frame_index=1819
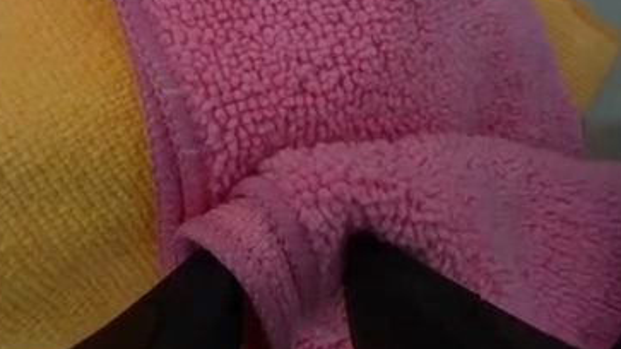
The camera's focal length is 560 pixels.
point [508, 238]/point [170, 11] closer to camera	Point [170, 11].
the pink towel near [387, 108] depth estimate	116 mm.
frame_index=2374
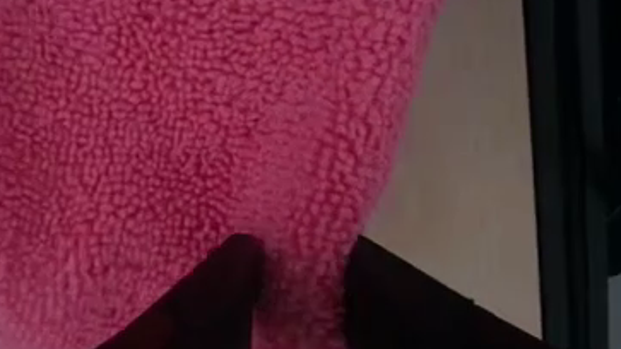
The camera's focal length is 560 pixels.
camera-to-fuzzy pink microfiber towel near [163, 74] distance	106 mm.
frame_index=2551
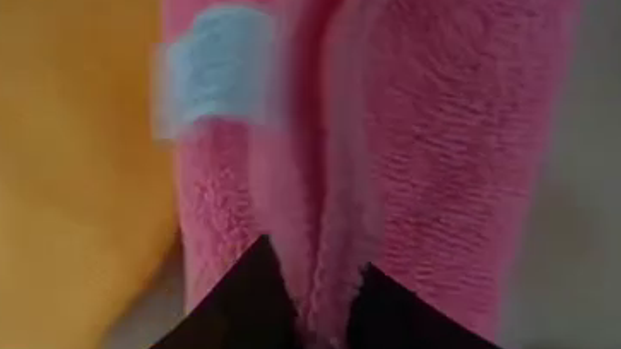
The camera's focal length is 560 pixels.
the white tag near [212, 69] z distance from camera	107 mm.
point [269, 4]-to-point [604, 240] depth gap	42 mm.
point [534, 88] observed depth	141 mm.
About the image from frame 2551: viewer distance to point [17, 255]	145 mm.
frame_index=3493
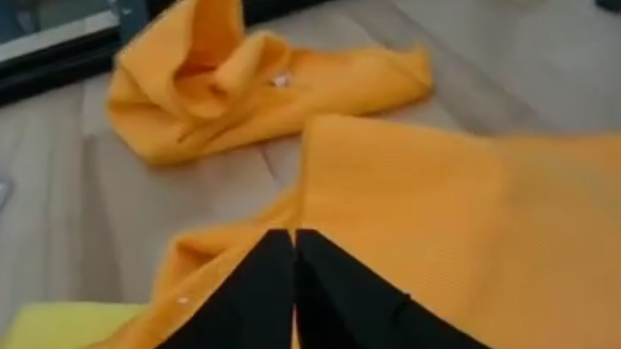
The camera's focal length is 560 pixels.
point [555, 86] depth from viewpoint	419 mm.
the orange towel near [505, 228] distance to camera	245 mm.
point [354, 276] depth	83 mm.
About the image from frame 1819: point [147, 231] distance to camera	107 mm.
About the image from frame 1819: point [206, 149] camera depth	100 mm.
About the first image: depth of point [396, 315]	81 mm.
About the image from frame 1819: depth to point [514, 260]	122 mm.
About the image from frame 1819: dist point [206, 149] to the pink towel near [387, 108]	39 mm.
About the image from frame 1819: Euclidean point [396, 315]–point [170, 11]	66 mm.
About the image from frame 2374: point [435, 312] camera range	73 mm.
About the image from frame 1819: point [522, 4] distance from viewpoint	156 mm.
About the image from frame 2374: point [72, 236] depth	108 mm.
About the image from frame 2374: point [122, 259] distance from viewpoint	110 mm.
